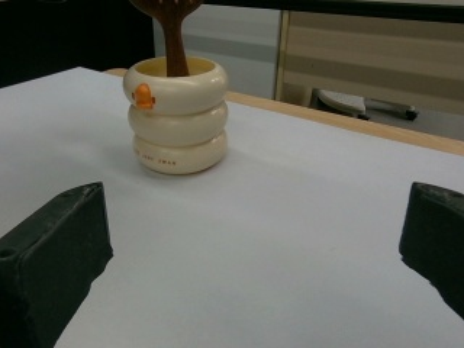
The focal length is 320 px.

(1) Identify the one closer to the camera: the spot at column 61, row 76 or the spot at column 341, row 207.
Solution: spot at column 341, row 207
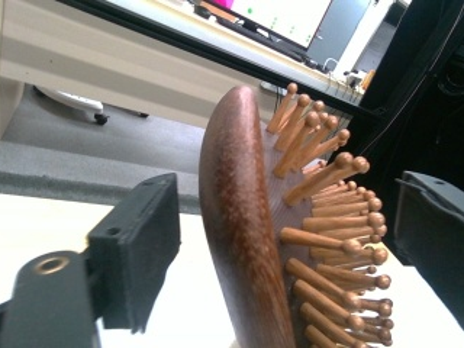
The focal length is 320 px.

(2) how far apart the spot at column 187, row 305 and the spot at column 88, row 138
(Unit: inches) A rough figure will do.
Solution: 59
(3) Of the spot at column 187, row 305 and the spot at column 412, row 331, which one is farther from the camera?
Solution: spot at column 412, row 331
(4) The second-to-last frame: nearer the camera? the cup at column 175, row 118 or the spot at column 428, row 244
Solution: spot at column 428, row 244
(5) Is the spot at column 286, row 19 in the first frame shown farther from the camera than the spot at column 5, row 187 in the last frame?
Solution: yes
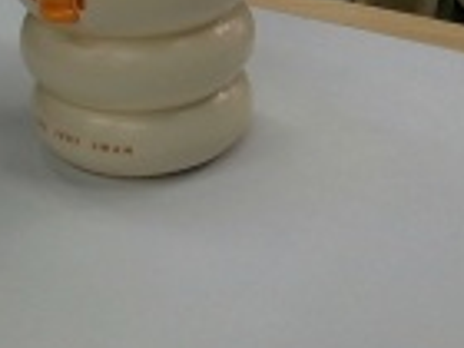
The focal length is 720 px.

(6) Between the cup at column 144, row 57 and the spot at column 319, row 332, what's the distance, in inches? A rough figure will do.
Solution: 5
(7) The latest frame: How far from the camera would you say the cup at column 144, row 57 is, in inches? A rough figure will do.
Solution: 11
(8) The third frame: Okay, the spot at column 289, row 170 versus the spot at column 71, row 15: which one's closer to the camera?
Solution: spot at column 71, row 15
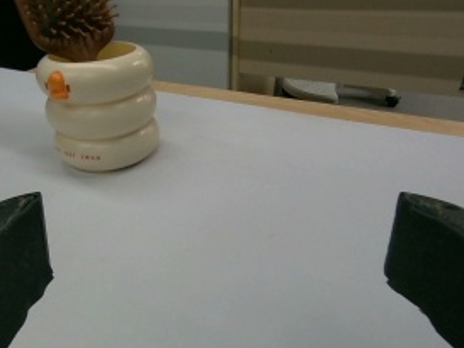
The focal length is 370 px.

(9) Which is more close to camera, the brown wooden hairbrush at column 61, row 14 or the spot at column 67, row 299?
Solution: spot at column 67, row 299
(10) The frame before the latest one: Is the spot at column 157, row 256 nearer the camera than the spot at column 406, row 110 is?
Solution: yes
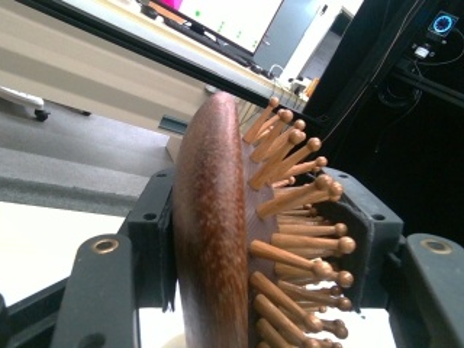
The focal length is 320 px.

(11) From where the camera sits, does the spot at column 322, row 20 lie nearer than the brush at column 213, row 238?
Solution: no
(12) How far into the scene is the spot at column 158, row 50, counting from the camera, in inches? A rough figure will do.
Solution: 35
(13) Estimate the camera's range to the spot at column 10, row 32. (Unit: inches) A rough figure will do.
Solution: 38
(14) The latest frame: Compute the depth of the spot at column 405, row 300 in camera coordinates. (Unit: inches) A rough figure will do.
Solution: 3
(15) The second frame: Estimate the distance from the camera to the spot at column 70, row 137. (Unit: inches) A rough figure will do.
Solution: 60
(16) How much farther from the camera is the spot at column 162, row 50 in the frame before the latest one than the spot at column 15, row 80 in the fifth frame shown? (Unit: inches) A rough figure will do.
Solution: 23
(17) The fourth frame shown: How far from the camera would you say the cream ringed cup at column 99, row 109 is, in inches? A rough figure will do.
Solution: 12
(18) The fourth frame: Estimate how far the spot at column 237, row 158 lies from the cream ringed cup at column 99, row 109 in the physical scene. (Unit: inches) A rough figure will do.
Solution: 5
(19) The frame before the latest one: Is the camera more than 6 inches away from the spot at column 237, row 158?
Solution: yes
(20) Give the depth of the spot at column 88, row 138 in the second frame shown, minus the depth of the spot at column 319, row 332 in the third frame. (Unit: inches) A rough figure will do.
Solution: 53
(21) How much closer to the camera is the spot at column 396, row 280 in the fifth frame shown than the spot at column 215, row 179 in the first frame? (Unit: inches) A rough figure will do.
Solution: 10
